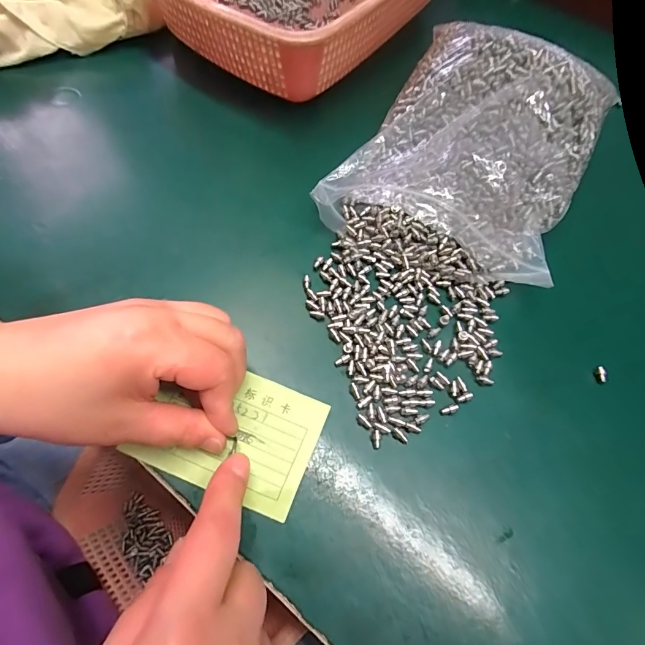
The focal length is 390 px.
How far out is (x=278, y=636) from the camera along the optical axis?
264mm

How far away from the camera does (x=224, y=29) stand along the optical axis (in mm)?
299

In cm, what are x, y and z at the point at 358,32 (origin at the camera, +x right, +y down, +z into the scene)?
(3.0, -23.8, 31.9)

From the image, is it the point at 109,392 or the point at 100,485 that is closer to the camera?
the point at 109,392

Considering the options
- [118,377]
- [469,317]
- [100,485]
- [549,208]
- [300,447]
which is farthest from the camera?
[100,485]

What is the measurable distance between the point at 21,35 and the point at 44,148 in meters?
0.088

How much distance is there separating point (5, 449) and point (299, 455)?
0.344 metres

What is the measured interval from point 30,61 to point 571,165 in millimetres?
457

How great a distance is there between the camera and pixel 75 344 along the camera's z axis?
0.162 meters

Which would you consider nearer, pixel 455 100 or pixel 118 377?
pixel 118 377

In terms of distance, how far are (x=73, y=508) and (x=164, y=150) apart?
359 mm

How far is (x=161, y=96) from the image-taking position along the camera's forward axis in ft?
1.190

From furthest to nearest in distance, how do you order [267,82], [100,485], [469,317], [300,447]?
[100,485] > [267,82] > [469,317] > [300,447]

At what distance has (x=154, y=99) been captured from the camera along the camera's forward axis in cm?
36.4

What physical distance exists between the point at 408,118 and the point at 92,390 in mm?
284

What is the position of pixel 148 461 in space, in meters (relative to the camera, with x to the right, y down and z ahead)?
(-0.091, 0.073, 0.205)

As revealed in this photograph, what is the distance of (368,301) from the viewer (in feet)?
0.847

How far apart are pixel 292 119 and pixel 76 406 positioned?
339 millimetres

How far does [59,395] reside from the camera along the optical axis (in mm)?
159

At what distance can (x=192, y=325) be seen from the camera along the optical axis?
18.8 centimetres

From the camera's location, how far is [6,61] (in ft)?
1.102

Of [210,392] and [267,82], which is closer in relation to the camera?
[210,392]

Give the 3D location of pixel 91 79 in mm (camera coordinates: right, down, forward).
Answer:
(-211, -222, 355)
